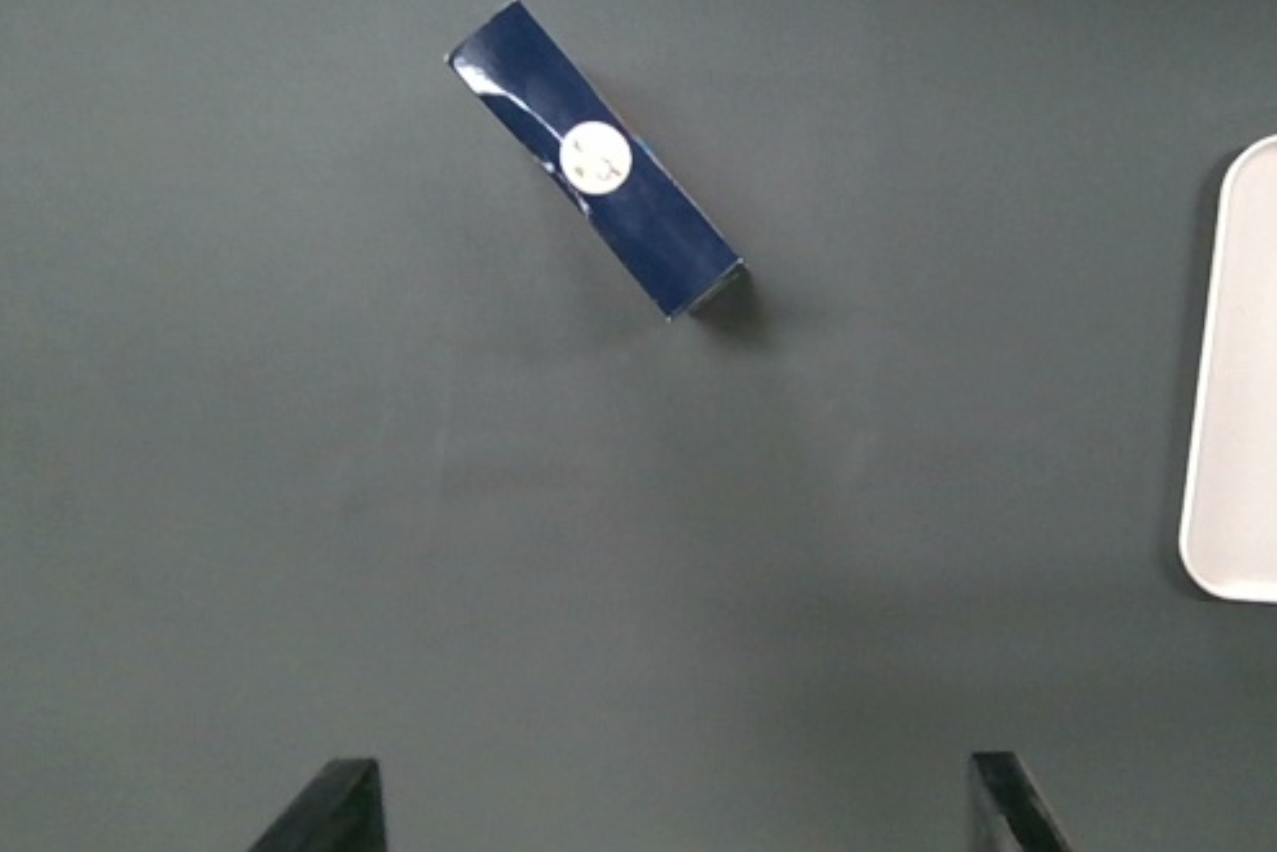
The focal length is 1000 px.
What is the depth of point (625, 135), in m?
0.450
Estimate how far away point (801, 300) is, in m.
0.579
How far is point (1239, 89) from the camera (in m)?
0.560
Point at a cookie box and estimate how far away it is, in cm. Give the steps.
Location: (599, 161)
Edge pixels: (482, 28), (712, 296)
Span in pixels = sqrt((712 - 482)^2 + (296 - 28)^2) = 353 px
Real span ≈ 15.8 cm
Depth = focal length * real span / span in pixels = 1000 * 15.8 / 353 = 44.8 cm
